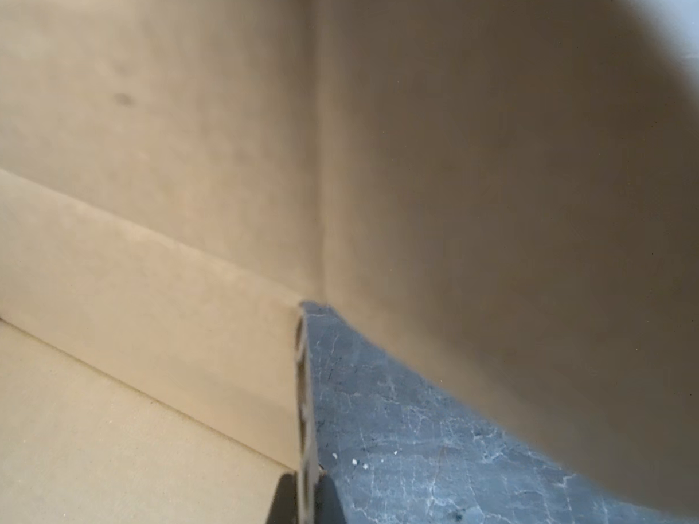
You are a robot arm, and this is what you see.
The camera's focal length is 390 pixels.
- For this image, is the camera closer to the spot at pixel 184,510 or not, when compared with the spot at pixel 327,446? (yes/no)
- yes
- What depth does the camera see the spot at pixel 97,403 at in centimetres?
- 24.0 centimeters
- Straight-line distance, the spot at pixel 184,510 to the spot at pixel 347,496 in centimetres?
- 10.1 centimeters
